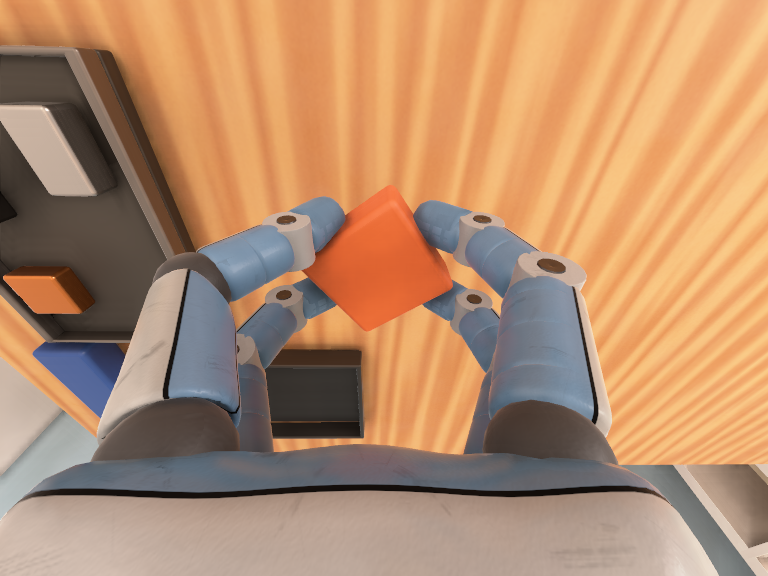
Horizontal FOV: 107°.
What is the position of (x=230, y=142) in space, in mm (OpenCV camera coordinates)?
(-105, -99, 195)

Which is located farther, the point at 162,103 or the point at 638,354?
the point at 638,354

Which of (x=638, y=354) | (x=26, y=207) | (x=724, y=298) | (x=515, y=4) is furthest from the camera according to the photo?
(x=638, y=354)

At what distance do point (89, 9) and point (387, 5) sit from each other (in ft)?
0.532

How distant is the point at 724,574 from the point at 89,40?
178.4 cm

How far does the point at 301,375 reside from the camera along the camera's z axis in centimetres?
34.2

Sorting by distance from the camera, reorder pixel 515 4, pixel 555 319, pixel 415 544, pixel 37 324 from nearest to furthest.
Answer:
pixel 415 544, pixel 555 319, pixel 515 4, pixel 37 324

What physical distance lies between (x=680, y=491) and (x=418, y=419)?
1393 millimetres

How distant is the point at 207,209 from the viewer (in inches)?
8.77

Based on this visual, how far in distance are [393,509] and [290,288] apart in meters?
0.112

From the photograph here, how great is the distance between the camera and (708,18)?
0.527 feet

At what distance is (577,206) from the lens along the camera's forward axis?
0.225 metres

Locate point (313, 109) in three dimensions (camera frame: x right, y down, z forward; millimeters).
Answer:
(-45, -115, 184)

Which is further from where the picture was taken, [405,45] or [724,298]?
[724,298]

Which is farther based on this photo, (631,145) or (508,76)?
(631,145)

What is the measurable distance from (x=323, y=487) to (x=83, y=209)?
0.290 m

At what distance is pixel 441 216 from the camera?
0.110 m

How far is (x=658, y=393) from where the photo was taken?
0.380m

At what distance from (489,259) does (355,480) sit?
0.077 metres

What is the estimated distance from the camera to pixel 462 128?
0.192 metres

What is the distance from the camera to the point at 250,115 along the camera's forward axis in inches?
7.32

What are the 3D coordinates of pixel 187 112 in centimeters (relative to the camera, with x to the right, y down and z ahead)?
(-12.7, -11.3, 18.4)

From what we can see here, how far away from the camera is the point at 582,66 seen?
17.3 cm
